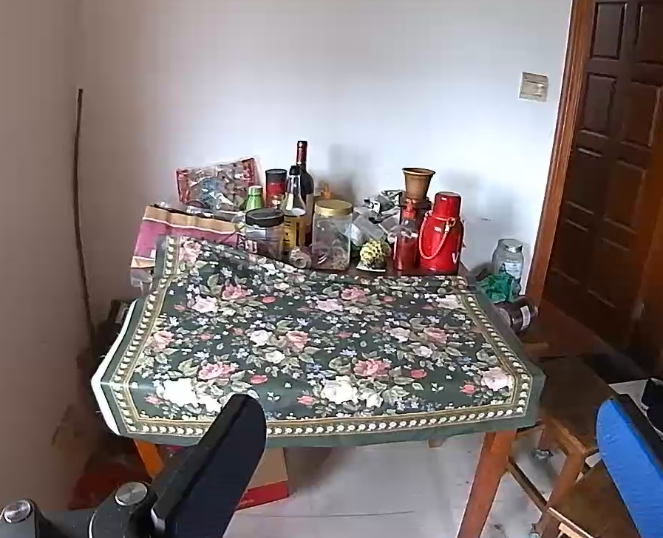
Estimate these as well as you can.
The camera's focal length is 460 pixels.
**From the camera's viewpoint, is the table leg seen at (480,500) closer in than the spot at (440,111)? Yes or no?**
Yes

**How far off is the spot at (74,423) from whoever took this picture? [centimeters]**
Estimated at 122.2 cm.

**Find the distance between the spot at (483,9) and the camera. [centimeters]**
Approximately 112.5 cm.

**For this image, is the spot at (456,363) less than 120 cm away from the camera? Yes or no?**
Yes

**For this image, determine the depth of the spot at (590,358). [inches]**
Maybe 77.2 in.

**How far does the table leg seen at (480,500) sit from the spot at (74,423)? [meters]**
I'd say 1.207 m.

